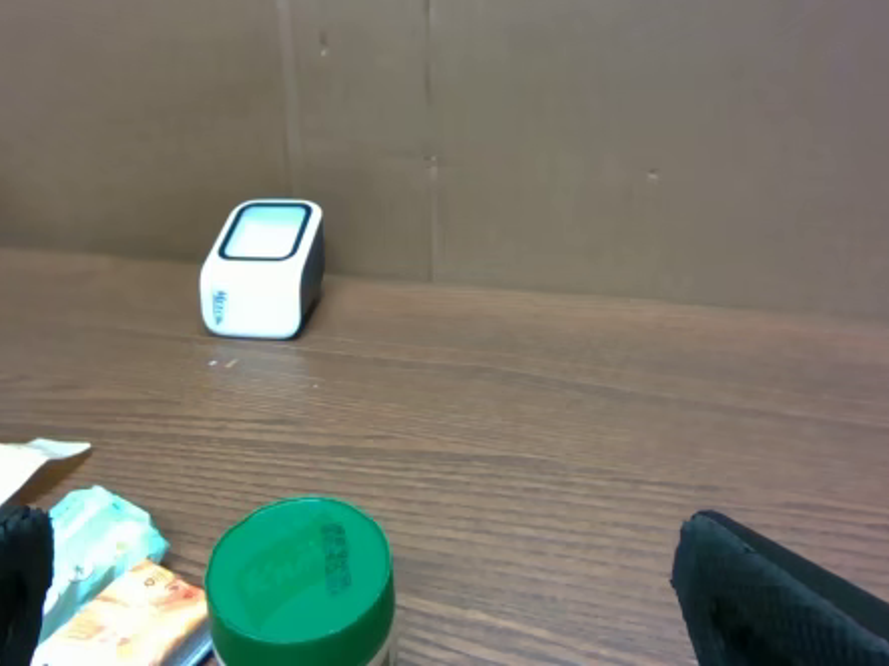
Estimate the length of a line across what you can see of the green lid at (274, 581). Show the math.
Actual size ≈ 6.4 cm
Endpoints: (205, 581), (392, 581)
Size in pixels = 392 − 205 = 187 px
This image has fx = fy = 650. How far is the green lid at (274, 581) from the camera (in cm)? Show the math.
Distance from the camera = focal length × actual size / size in pixels = 650 × 6.4 / 187 = 22.2 cm
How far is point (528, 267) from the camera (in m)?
0.622
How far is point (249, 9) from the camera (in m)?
0.614
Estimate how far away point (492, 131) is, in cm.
58.2
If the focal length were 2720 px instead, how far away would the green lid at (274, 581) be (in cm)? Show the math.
Distance from the camera = focal length × actual size / size in pixels = 2720 × 6.4 / 187 = 93.1 cm
